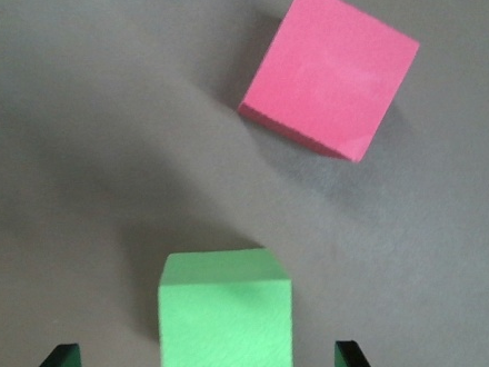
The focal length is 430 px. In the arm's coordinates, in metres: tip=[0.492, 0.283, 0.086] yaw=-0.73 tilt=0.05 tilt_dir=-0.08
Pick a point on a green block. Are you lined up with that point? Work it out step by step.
Green block: pixel (223, 300)
Spot straight below the gripper: (210, 313)
Error right in the image ≈ 0.007 m
Error up in the image ≈ 0.006 m
Image right, in the arm's axes = (cos(yaw), sin(yaw)) = (cos(-0.73), sin(-0.73)) = (0.745, -0.667)
Image up, in the arm's axes = (-sin(yaw), cos(yaw)) = (0.667, 0.745)
Move = error right × image right + error up × image up = 0.007 × (0.745, -0.667) + 0.006 × (0.667, 0.745) = (0.009, 0.000) m
New position = tip + move = (0.492, 0.283) + (0.009, 0.000) = (0.501, 0.283) m
Distance to move = √(0.009² + 0.000²) = 0.009 m
Lined up (within 0.02 m)? 0.009 < 0.02, so yes
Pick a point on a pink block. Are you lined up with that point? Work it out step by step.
Pink block: pixel (335, 67)
Spot straight below the gripper: (210, 313)
Error right in the image ≈ 0.058 m
Error up in the image ≈ 0.111 m
Image right, in the arm's axes = (cos(yaw), sin(yaw)) = (cos(-0.73), sin(-0.73)) = (0.745, -0.667)
Image up, in the arm's axes = (-sin(yaw), cos(yaw)) = (0.667, 0.745)
Move = error right × image right + error up × image up = 0.058 × (0.745, -0.667) + 0.111 × (0.667, 0.745) = (0.117, 0.044) m
New position = tip + move = (0.492, 0.283) + (0.117, 0.044) = (0.609, 0.327) m
Distance to move = √(0.117² + 0.044²) = 0.125 m
Lined up (within 0.02 m)? 0.125 ≥ 0.02, so no
